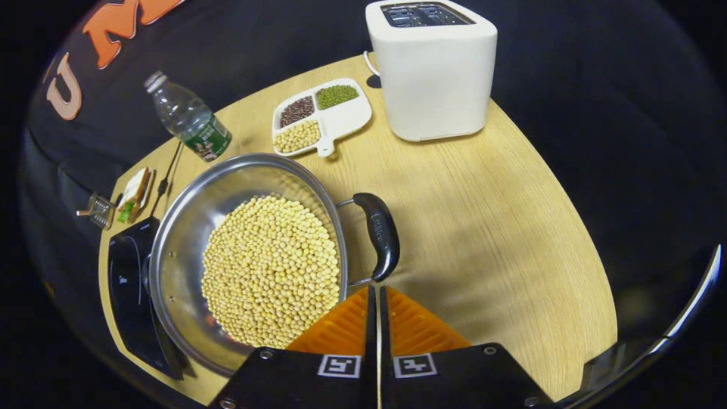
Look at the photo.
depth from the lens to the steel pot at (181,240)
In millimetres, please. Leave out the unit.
256
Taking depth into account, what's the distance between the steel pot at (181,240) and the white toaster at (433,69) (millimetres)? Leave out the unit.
363
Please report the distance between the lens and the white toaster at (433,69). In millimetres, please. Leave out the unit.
190
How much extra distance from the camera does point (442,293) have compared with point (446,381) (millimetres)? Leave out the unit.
141
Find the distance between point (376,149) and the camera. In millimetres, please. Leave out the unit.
297
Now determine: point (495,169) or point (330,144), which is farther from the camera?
point (330,144)
